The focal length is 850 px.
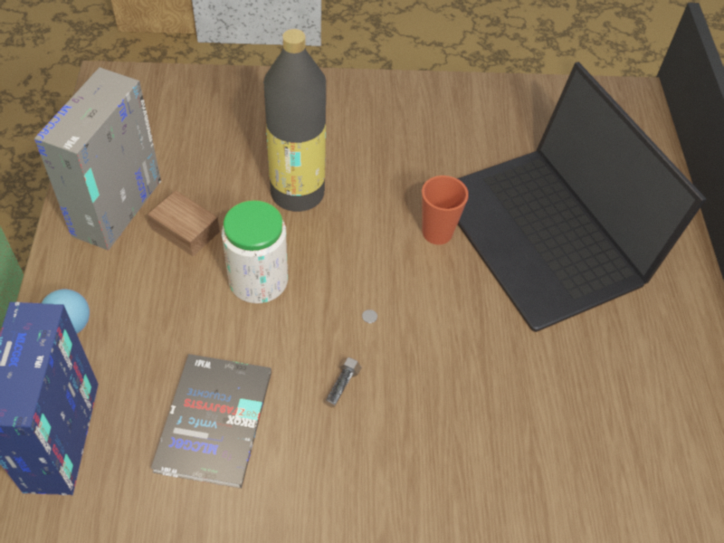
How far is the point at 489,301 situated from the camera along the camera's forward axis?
49.88 inches

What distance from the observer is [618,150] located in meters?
1.26

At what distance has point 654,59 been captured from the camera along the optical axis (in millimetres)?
2682

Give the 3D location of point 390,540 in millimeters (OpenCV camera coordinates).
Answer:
(35, 334, 1051)

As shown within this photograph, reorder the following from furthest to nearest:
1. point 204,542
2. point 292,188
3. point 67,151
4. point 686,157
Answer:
point 686,157, point 292,188, point 67,151, point 204,542

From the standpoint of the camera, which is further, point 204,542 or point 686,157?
point 686,157

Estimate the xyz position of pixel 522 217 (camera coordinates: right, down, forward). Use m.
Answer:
(0.256, -0.086, 1.349)

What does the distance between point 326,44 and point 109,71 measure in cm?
152.2

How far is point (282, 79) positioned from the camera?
45.32 inches

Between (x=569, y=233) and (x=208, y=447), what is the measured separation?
644 millimetres

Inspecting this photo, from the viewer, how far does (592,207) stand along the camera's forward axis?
1.35 m

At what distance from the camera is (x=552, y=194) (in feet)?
4.54

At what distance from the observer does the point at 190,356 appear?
1.17 m

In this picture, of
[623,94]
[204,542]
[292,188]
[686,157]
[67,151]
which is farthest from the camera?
[623,94]

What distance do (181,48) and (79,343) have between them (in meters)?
1.74

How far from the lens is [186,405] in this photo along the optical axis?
1130 mm

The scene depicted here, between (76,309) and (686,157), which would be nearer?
(76,309)

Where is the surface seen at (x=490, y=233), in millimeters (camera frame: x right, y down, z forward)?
(201, -59, 1328)

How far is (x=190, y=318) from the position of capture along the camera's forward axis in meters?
1.23

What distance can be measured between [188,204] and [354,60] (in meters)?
1.44

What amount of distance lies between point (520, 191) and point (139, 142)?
1.985ft

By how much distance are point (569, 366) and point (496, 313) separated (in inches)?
5.15
